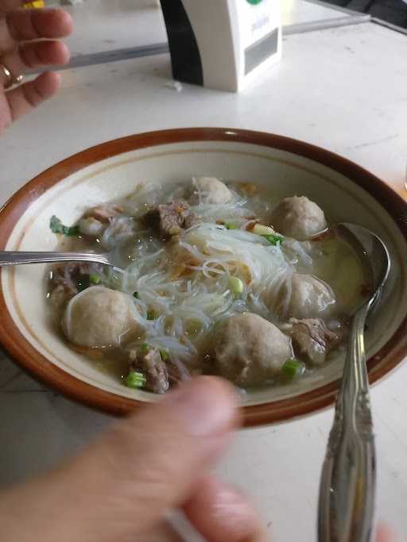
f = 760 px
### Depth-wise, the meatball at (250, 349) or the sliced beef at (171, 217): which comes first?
The meatball.

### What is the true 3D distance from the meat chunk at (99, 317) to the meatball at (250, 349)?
73 millimeters.

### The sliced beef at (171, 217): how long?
28 millimeters.

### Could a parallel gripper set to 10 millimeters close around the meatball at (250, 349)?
Nope.

